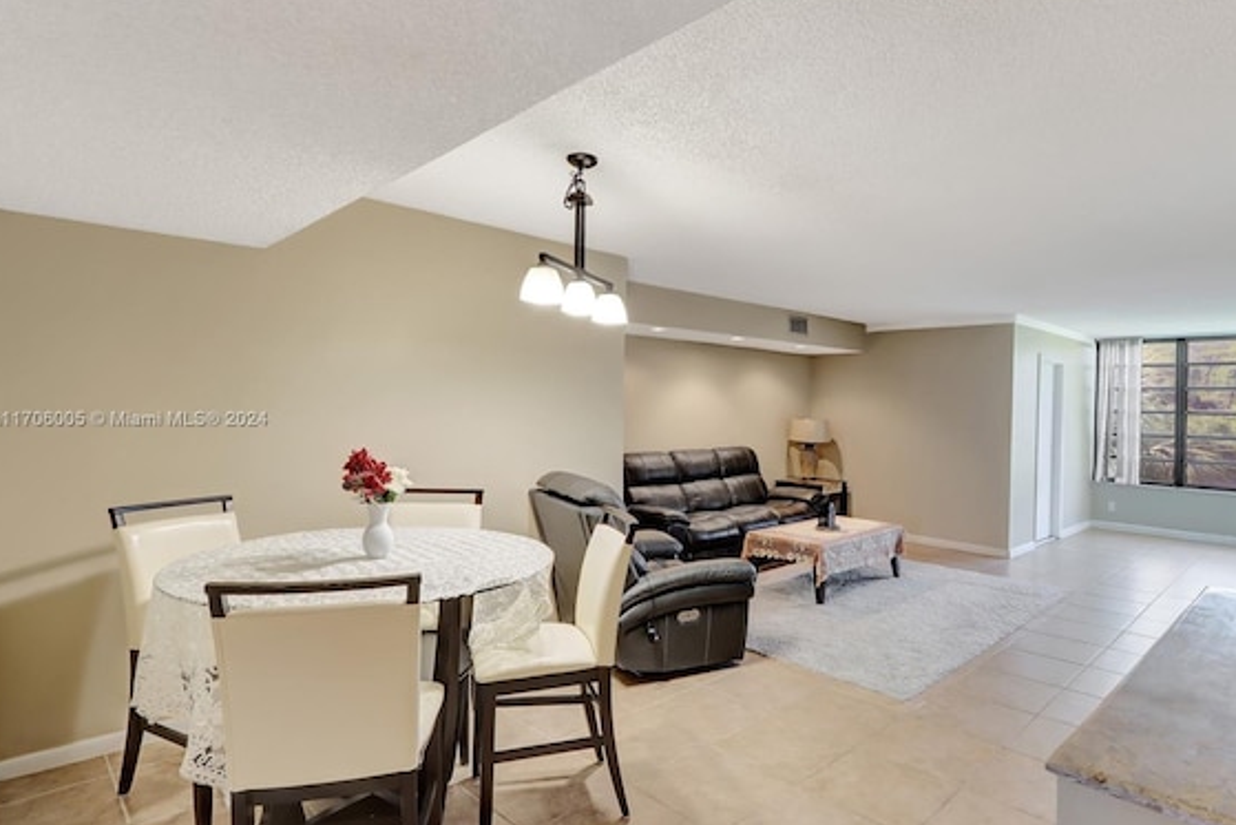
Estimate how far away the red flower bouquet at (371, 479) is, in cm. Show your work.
Edges: (346, 458), (407, 491)
Physical span ≈ 24.2 cm
Span in pixels = √((407 − 346)² + (491 − 458)²) = 69 px
Focal length ≈ 670 px
Distance = focal length × physical span / span in pixels = 670 × 24.2 / 69 = 235.0 cm
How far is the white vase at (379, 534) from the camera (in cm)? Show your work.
Edges: (377, 502), (376, 559)
Physical span ≈ 20.4 cm
Span in pixels = √((377 − 376)² + (559 − 502)²) = 57 px
Distance = focal length × physical span / span in pixels = 670 × 20.4 / 57 = 239.8 cm
